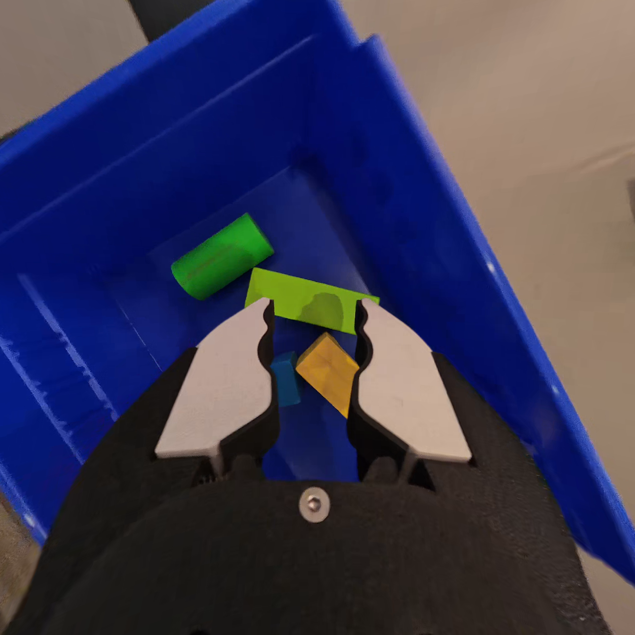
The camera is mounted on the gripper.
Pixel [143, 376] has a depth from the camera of 18.9 centimeters.
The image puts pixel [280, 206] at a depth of 19.4 centimeters.
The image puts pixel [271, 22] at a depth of 9.9 centimeters.
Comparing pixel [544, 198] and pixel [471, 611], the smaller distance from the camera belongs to pixel [471, 611].
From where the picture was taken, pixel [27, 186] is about 10.9 centimeters away.
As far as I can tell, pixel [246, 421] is 6.8 centimeters from the camera.
